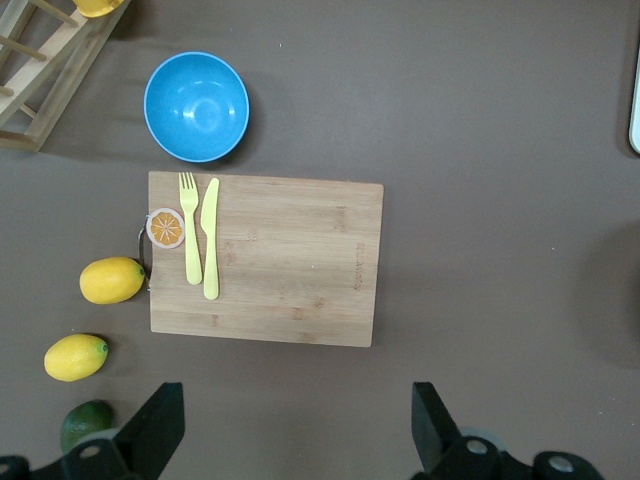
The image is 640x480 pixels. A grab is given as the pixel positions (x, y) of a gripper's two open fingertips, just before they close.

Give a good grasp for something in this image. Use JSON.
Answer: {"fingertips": [[103, 251], [129, 305]]}

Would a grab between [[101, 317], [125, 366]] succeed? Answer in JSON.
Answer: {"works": false, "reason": "misses"}

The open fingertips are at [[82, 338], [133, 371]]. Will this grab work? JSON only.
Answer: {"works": false, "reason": "finger_hits_object"}

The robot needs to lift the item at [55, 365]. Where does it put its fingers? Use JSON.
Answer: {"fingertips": [[62, 330], [97, 377]]}

